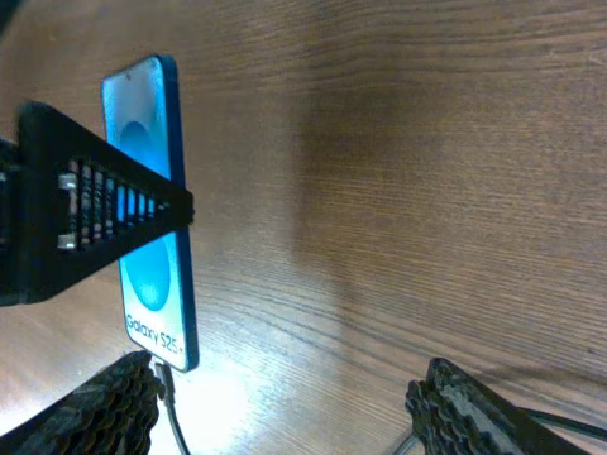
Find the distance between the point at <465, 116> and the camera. 20.7 centimeters or so.
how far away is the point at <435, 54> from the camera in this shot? Close to 21.5 centimeters.
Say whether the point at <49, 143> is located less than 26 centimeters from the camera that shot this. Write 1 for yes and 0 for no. 1
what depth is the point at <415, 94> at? 22.1 centimeters.
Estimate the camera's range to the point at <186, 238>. I'd say 19.9 centimeters.
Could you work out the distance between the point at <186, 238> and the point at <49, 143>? roughly 7.8 centimeters
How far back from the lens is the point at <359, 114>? It's about 24.2 centimeters away.
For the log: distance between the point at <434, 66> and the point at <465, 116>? About 3.3 centimeters apart.
